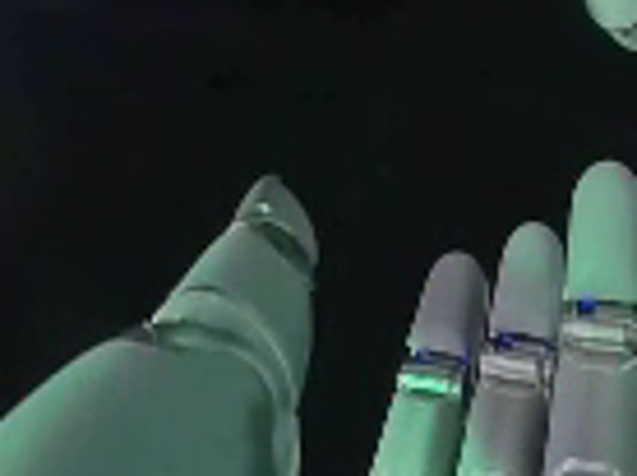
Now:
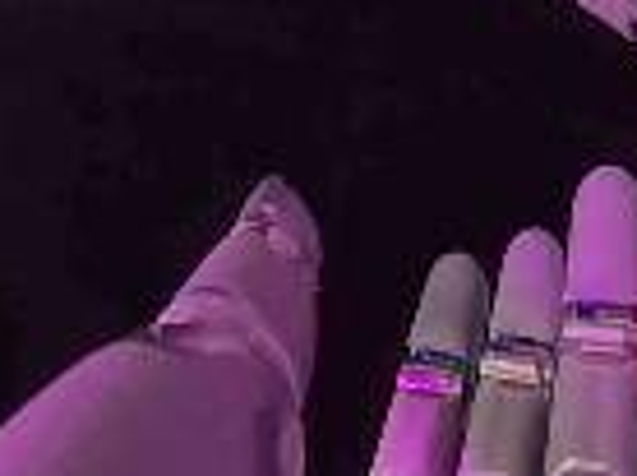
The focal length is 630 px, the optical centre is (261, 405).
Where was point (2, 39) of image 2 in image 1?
[16, 62]
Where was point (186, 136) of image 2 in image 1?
[203, 156]
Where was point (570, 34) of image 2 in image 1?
[586, 39]
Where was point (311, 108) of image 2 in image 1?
[327, 125]
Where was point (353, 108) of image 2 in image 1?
[369, 123]
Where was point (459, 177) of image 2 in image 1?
[477, 191]
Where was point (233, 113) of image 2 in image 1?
[248, 132]
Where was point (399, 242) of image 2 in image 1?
[406, 249]
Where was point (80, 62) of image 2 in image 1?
[95, 84]
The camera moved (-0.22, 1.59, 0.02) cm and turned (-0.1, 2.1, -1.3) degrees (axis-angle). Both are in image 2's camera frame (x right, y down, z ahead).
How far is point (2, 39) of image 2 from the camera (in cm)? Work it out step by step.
Match in image 1: (16, 62)
Lens distortion: too large to triangulate
Estimated depth ≈ 79.9 cm
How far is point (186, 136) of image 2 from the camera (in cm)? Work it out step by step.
Match in image 1: (203, 156)
Lens distortion: too large to triangulate
Estimated depth ≈ 68.6 cm
